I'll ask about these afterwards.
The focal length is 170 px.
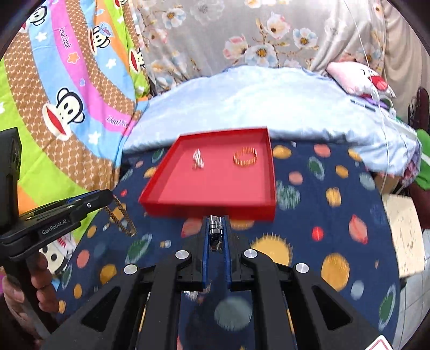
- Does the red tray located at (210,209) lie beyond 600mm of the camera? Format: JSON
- {"value": false}
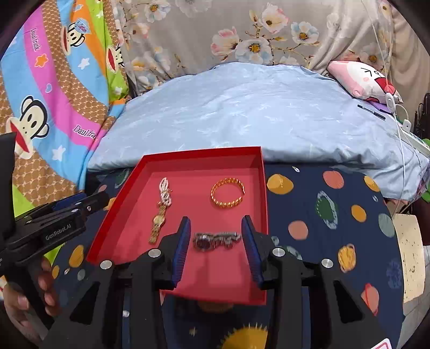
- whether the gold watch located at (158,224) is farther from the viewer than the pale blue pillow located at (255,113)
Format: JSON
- {"value": false}
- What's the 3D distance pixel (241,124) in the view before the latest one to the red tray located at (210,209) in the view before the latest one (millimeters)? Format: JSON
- {"value_mm": 290}
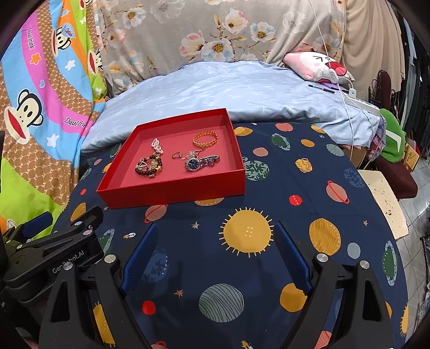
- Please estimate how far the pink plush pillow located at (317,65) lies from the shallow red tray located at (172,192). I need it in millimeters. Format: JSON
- {"value_mm": 993}
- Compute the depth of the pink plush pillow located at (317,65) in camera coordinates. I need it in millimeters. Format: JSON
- {"value_mm": 631}
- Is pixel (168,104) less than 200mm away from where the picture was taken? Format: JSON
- {"value": false}
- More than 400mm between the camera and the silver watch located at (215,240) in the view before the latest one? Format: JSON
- {"value": false}
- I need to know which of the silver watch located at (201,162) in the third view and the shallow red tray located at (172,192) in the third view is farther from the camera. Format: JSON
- {"value": "silver watch"}
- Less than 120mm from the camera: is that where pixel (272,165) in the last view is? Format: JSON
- {"value": false}
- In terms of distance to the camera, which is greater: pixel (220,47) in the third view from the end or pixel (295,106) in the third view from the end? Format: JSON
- {"value": "pixel (220,47) in the third view from the end"}
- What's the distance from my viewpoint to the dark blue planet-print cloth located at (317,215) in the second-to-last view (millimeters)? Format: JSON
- {"value_mm": 217}
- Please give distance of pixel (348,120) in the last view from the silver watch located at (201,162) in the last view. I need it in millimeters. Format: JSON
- {"value_mm": 505}
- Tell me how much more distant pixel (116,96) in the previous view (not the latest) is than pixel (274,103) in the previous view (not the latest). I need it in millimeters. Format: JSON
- {"value_mm": 271}
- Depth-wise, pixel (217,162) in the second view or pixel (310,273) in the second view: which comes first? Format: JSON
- {"value": "pixel (310,273) in the second view"}
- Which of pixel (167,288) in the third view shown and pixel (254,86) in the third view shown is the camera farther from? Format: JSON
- {"value": "pixel (254,86) in the third view shown"}
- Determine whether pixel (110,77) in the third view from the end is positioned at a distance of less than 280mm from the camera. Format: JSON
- {"value": false}
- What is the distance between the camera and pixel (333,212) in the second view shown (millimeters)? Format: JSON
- {"value_mm": 214}
